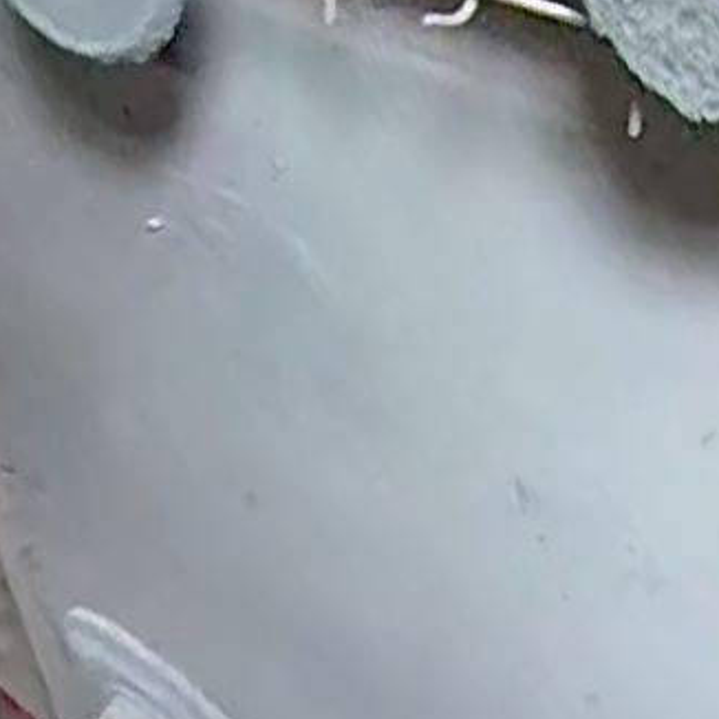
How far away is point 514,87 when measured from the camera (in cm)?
48.4

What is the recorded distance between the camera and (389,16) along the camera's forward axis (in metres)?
0.490

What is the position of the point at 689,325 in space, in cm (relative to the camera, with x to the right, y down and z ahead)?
(12.3, -1.3, 51.5)

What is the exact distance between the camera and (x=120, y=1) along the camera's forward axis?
475 millimetres

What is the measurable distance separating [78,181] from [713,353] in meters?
0.346

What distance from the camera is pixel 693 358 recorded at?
0.521 m

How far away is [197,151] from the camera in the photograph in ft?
2.035

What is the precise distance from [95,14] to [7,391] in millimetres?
454

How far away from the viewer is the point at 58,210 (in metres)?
0.724

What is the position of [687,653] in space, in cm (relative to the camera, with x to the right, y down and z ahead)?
(14.8, 13.3, 62.3)

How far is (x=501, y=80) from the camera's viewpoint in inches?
19.06

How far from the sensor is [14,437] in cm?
92.8

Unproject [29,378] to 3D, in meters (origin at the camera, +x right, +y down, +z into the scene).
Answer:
(-0.215, 0.012, 0.878)

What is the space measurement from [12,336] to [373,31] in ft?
1.397

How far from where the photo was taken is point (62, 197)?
716mm

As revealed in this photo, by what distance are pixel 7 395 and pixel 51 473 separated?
0.261ft

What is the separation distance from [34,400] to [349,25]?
1.549ft

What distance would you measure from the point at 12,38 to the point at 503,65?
0.284 meters
